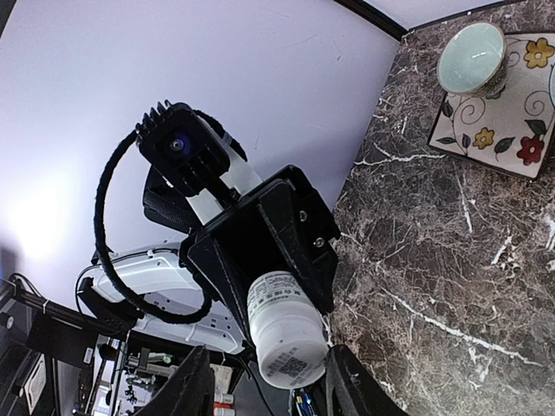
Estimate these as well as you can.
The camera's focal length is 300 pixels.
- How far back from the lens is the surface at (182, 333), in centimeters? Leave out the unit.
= 46.0
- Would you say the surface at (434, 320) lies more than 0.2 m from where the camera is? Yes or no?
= yes
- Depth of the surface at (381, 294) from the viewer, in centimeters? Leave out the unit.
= 43.2
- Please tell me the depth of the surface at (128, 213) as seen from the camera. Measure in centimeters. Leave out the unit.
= 62.3
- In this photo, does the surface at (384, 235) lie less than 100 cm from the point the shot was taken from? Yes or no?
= yes
